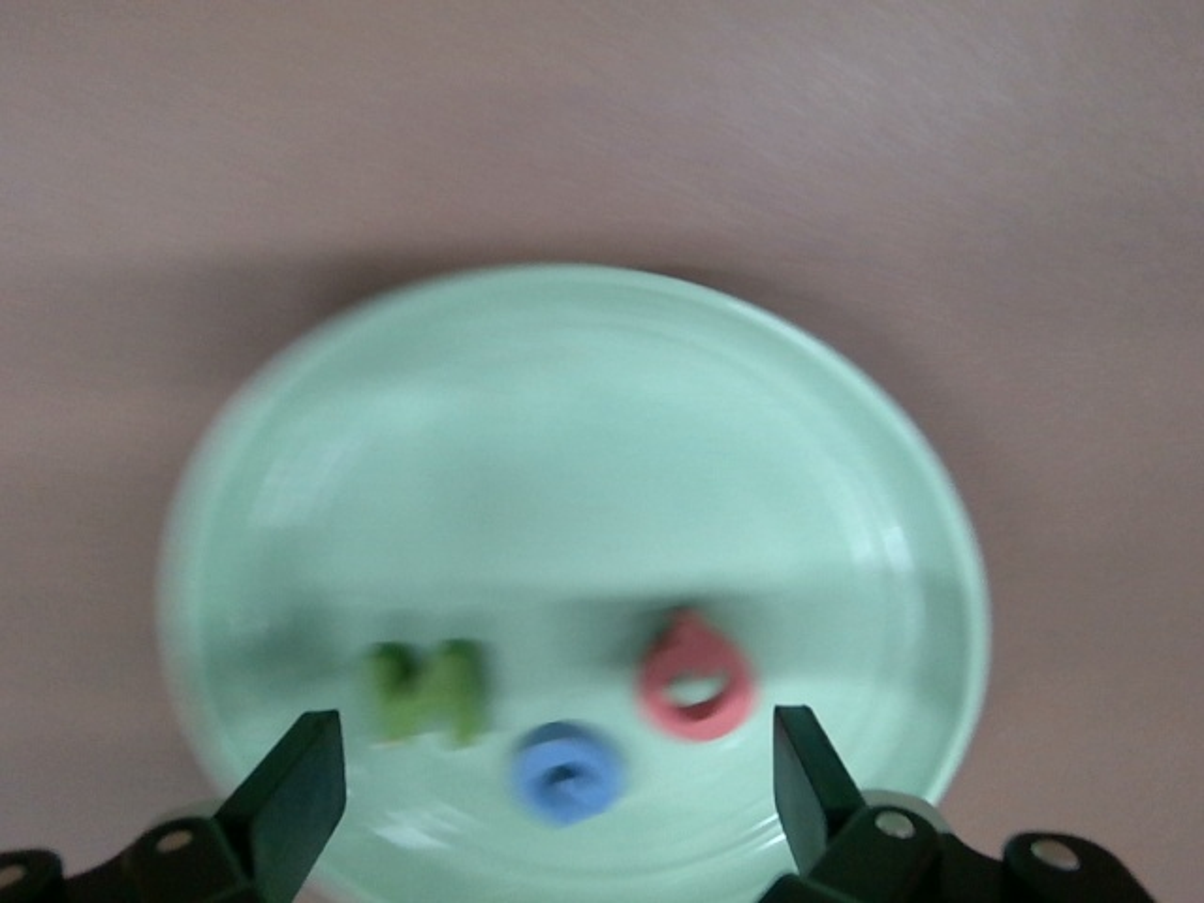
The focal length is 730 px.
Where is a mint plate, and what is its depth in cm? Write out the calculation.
Position in the image: (567, 452)
Endpoints: (158, 584), (984, 584)
Apparent span = 984 − 158 = 826 px
Physical span ≈ 21.4 cm
Depth = focal length × physical span ÷ apparent span = 730 × 21.4 ÷ 826 = 18.9 cm
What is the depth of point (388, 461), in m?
0.184
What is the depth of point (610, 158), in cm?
16.3
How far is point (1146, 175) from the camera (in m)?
0.157
